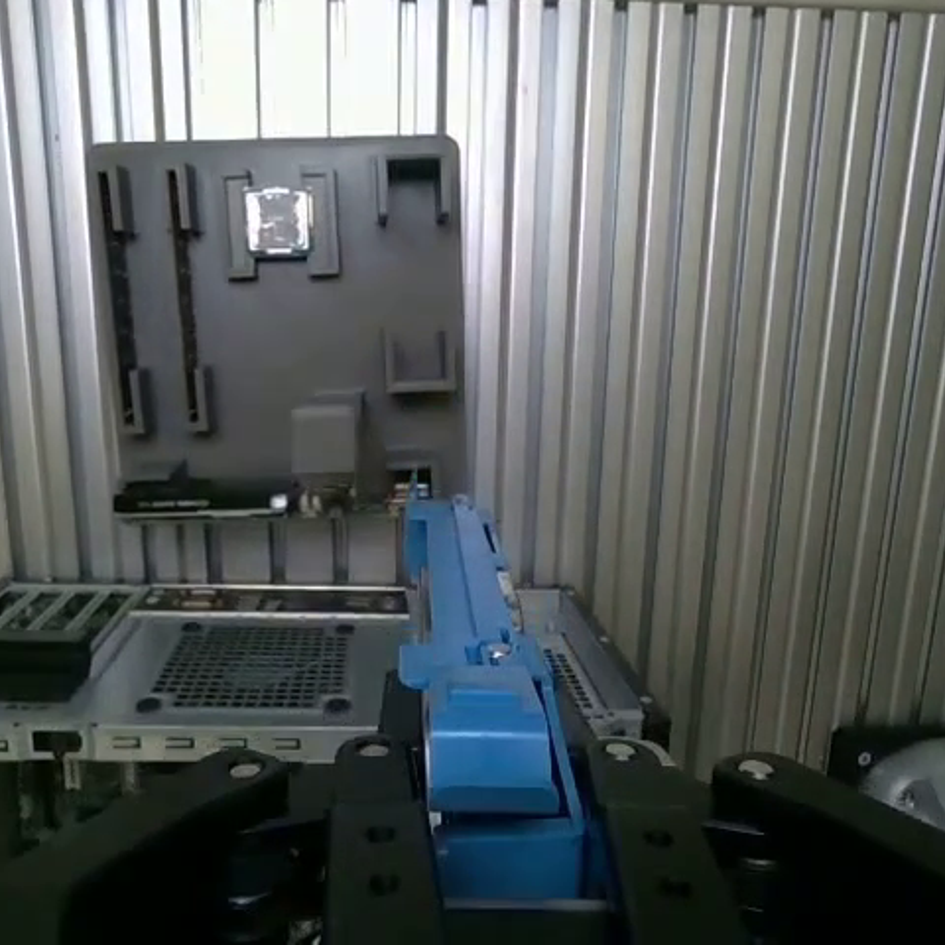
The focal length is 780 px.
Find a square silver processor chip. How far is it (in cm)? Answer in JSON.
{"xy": [280, 211], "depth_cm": 42.4}
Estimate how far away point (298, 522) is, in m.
0.48
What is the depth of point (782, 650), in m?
0.52
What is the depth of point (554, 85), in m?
0.43
